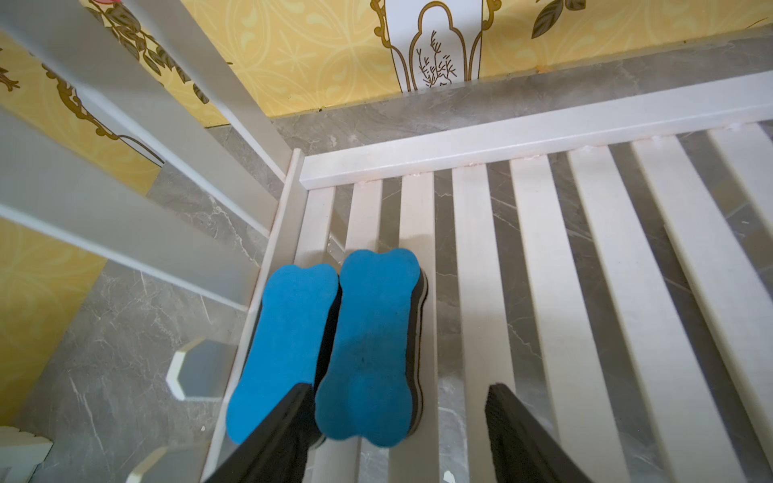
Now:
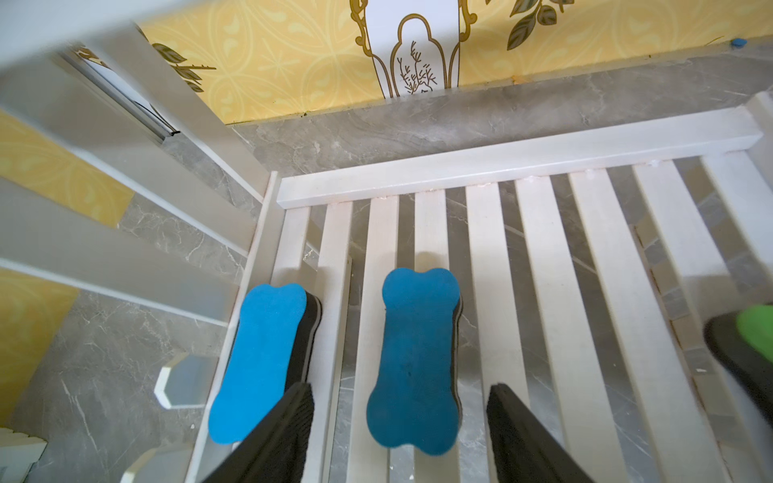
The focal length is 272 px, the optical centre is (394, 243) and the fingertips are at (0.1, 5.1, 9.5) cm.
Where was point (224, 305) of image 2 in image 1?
[244, 287]
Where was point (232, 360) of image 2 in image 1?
[254, 348]
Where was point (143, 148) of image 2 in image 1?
[160, 100]
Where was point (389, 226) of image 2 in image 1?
[424, 207]
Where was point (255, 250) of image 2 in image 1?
[277, 230]
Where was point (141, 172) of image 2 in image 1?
[157, 125]
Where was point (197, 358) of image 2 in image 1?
[214, 343]
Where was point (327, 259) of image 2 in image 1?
[356, 241]
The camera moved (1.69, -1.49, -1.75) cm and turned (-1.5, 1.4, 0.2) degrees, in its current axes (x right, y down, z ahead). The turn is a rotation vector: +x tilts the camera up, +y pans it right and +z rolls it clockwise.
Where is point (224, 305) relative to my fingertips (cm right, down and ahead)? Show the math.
In image 1: (244, 287)
Lens distortion: small
Corrected for the turn = (244, 287) rotated by (1.5, -1.4, -0.2) degrees = (236, 281)
Shift in y = 281 − 305 = -24 px
Pixels from centre = 281 − 243 = 38 px
Depth = (focal length × move down − pixels from centre × move ahead) / shift = (272 × (-1.49) − 38 × (-1.75)) / (-24) = (-405.28 − (-66.5)) / (-24) = -338.78 / (-24) = 14.1 cm
Right of the camera ≈ -8.9 cm
Down from the camera ≈ 3.0 cm
Offset = (right, down, depth) − fingertips = (-8.9, 3.0, 14.1) − (0.1, 5.1, 9.5) = (-9.0, -2.1, 4.6) cm
Would the fingertips close on that exact spot? no
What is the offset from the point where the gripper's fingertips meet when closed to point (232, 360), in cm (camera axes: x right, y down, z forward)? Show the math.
In image 1: (254, 348)
Lens distortion: small, but non-square pixels can throw off triangulation
Depth ≈ 13.8 cm
Right of the camera ≈ -8.2 cm
Down from the camera ≈ 5.5 cm
Offset = (right, down, depth) − fingertips = (-8.2, 5.5, 13.8) − (0.1, 5.1, 9.5) = (-8.3, 0.4, 4.3) cm
Would the fingertips close on that exact spot? no
